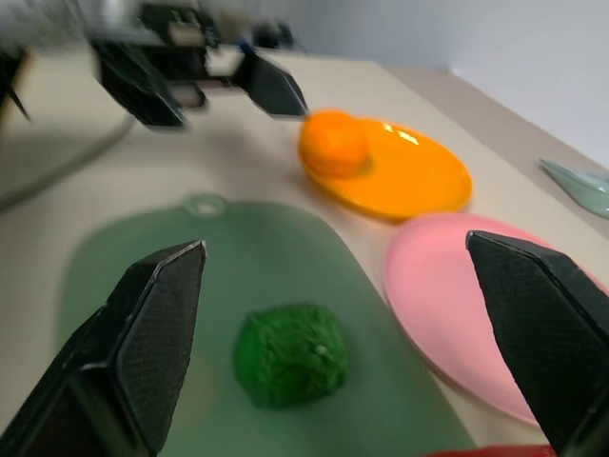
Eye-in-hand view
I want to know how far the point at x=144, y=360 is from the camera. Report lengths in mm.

64

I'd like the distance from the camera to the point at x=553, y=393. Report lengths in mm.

68

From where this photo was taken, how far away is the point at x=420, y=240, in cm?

33.8

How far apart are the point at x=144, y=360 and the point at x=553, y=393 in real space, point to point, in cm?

7.4

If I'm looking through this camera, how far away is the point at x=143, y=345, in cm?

6.4

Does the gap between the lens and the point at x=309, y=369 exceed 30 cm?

no

